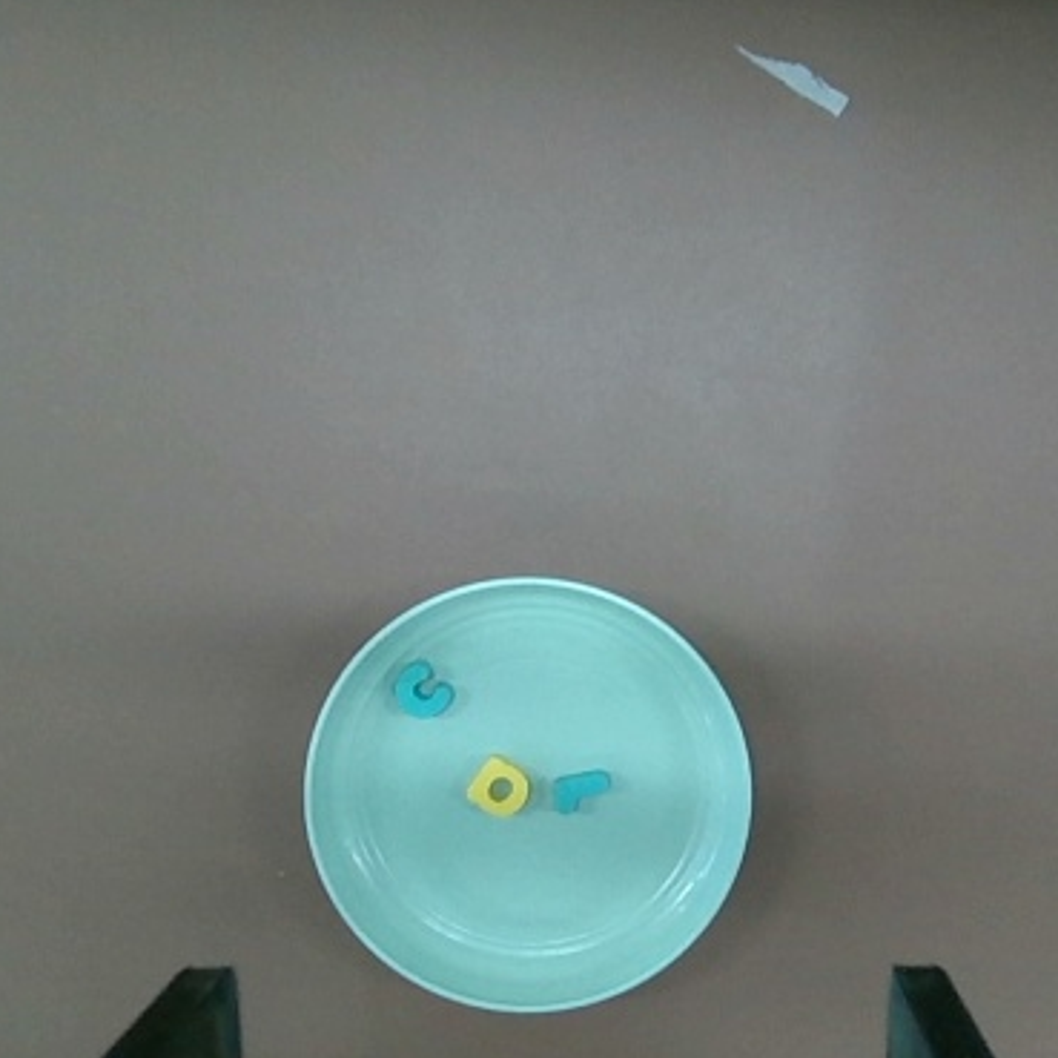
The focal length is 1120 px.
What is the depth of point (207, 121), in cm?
48.9
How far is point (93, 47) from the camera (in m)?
0.484
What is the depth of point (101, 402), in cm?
49.8
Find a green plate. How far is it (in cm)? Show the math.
Position in the image: (543, 910)
Endpoints: (308, 795), (749, 795)
Span in pixels = 749 - 308 = 441 px
True span ≈ 19.7 cm
Depth = focal length · true span / span in pixels = 1120 · 19.7 / 441 = 50.0 cm
